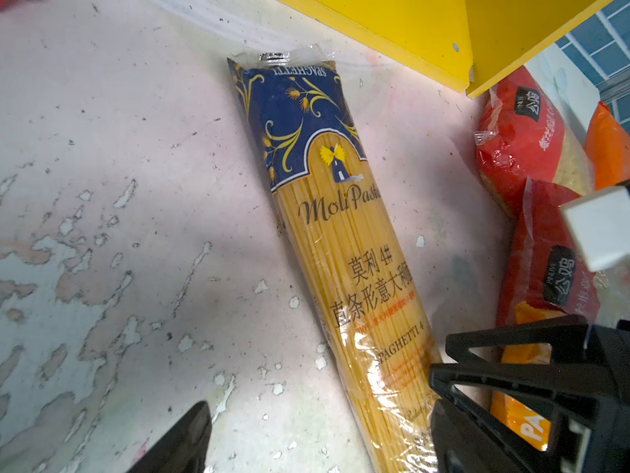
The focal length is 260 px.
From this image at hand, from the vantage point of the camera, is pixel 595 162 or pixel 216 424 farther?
pixel 595 162

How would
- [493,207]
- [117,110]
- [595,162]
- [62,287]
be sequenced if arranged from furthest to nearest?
[595,162] → [493,207] → [117,110] → [62,287]

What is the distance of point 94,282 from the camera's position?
0.126m

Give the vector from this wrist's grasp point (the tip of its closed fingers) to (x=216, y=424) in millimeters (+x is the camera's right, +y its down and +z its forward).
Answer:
(-53, 34, 44)

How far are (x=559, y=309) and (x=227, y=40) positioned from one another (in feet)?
1.119

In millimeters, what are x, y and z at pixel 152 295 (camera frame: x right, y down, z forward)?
(-82, 29, 134)

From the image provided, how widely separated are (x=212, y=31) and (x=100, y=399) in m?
0.203

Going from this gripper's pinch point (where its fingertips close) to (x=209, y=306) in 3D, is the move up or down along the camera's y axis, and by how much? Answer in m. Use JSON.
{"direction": "up", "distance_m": 0.022}

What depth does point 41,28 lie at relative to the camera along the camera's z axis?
13.9 cm

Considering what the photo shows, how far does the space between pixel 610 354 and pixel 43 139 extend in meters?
0.277

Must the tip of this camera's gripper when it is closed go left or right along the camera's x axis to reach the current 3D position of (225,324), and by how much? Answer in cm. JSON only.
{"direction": "left", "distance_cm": 5.1}

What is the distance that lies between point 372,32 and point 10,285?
0.924 feet

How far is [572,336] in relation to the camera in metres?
0.136

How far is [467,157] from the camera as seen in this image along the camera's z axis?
29.0 cm

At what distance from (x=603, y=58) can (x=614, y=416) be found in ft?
2.470

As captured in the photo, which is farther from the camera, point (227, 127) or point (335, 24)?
point (335, 24)

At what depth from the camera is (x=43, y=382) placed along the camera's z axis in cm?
11.0

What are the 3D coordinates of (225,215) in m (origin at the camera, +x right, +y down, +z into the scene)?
(-0.053, -0.010, 0.160)

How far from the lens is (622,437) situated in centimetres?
8.8

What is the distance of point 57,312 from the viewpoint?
0.117 meters

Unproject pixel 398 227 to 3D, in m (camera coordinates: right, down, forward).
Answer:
(0.070, -0.006, 0.221)

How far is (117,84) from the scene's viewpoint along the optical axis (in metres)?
0.149

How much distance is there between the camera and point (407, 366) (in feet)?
0.471

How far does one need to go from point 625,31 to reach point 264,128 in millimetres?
732

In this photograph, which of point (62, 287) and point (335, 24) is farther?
point (335, 24)

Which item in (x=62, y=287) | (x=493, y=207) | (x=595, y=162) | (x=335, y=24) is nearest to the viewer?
(x=62, y=287)

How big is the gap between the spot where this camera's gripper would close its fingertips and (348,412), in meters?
0.096
